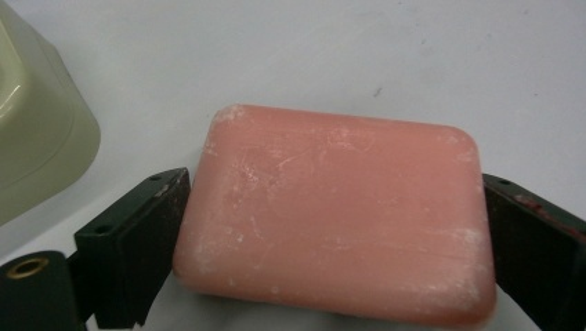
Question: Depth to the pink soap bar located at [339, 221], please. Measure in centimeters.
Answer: About 6.6 centimeters.

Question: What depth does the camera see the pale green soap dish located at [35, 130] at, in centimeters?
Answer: About 8.9 centimeters.

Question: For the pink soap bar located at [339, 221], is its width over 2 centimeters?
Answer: Yes.

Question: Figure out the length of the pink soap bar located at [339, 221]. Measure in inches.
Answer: About 2.7 inches.

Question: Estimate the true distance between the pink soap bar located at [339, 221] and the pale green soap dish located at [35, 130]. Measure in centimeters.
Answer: About 9.3 centimeters.

